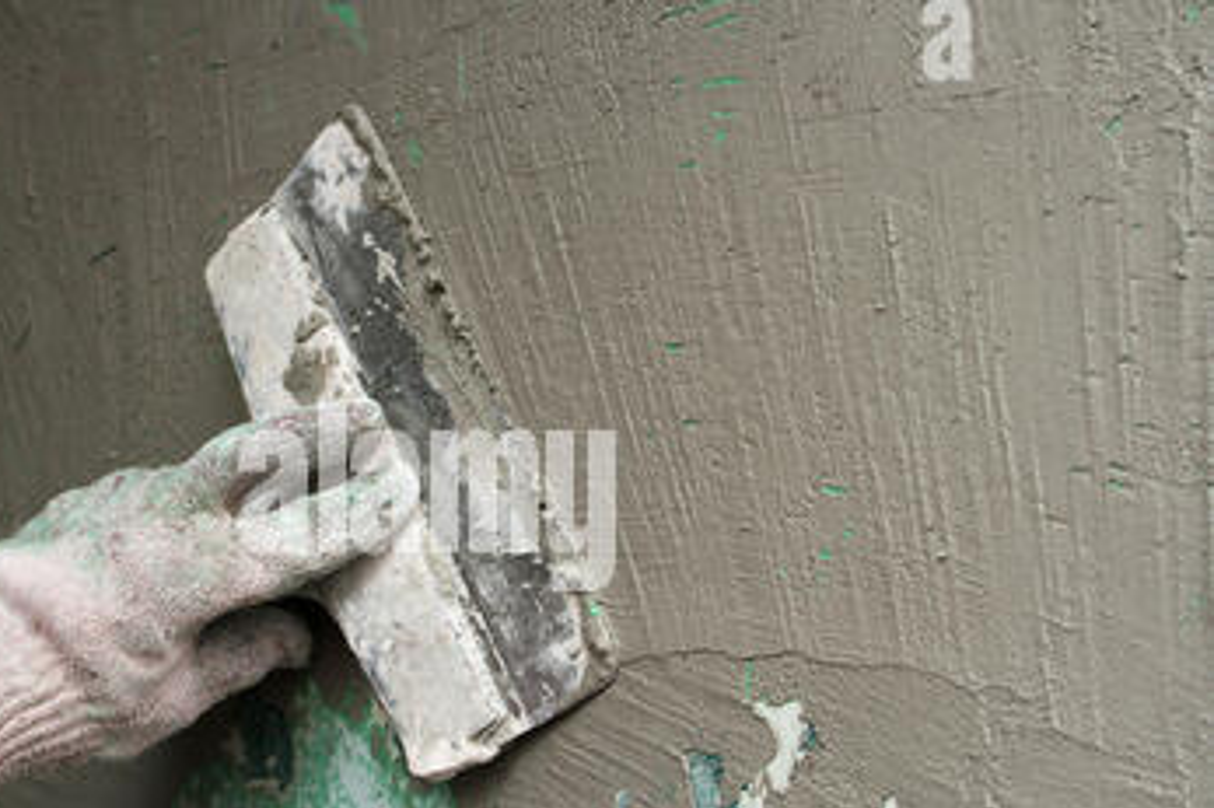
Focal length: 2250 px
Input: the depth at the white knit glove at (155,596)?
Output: 862 mm
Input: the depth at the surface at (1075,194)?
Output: 748 mm
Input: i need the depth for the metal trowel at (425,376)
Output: 886 mm
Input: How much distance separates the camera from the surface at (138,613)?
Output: 863 mm
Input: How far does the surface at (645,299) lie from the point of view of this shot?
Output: 846 mm
